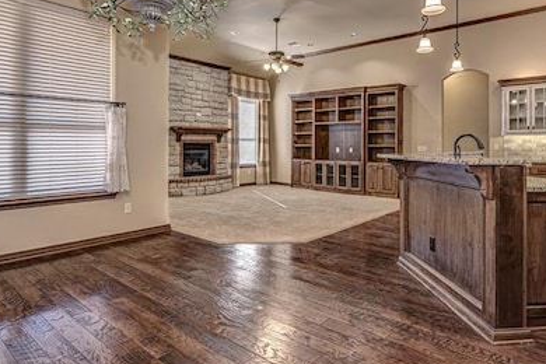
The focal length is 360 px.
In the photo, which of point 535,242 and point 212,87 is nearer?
point 535,242

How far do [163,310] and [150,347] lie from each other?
477mm

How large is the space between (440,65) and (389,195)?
296 cm

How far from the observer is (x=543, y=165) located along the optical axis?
5615 mm

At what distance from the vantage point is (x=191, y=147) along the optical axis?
8.49m

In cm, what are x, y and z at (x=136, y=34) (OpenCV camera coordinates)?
(-145, -159, 378)

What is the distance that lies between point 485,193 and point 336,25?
5.84 meters

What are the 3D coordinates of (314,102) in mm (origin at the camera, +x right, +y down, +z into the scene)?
(1081, -2074, 9021)

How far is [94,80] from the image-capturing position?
13.5ft

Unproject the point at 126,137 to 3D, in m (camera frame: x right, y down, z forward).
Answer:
(-1.72, -0.55, 4.36)

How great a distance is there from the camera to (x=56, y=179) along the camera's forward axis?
13.2ft

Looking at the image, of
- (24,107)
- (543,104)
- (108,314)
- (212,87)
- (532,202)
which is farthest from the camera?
(212,87)

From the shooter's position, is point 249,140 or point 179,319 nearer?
point 179,319

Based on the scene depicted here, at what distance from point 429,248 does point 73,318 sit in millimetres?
2797

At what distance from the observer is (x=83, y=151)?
4187 mm

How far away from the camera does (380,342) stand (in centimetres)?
227

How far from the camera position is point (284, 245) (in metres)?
4.24

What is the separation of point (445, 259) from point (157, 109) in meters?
3.68

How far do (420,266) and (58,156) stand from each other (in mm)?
3846

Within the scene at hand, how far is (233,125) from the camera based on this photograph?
920 centimetres

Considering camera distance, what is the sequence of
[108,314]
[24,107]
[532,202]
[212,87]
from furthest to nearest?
1. [212,87]
2. [24,107]
3. [108,314]
4. [532,202]

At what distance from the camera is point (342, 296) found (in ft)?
9.55
